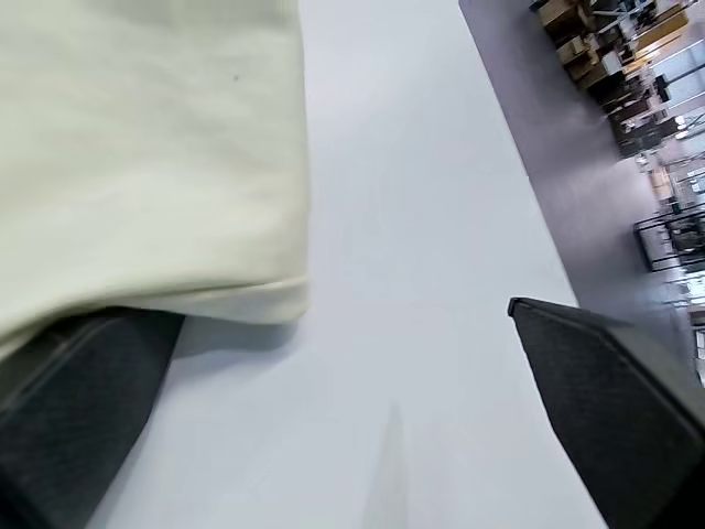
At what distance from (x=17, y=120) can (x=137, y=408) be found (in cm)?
7.2

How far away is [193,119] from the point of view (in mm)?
103

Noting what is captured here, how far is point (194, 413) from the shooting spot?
0.290ft

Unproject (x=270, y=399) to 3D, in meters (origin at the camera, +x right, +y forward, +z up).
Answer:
(-0.025, 0.103, -0.036)

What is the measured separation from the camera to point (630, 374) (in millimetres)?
57

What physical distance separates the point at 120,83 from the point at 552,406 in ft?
0.468

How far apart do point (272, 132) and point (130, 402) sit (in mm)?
94

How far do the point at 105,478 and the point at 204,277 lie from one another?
0.144ft

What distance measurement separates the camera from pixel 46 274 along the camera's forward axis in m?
0.067

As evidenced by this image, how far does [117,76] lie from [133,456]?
0.101 metres

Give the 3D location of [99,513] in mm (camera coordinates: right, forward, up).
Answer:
(-55, 72, -50)

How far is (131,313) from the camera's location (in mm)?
71

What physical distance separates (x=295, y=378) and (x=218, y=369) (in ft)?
0.084

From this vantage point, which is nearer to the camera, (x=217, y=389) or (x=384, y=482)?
(x=217, y=389)

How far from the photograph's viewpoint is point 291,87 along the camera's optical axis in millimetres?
130

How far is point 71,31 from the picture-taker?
8.8 centimetres

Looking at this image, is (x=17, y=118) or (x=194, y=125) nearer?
(x=17, y=118)

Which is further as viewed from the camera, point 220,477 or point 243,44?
point 243,44

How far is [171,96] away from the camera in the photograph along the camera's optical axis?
10.1 cm

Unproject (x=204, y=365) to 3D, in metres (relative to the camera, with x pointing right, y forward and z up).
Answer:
(-0.041, 0.092, -0.022)

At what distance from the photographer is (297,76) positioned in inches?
5.27
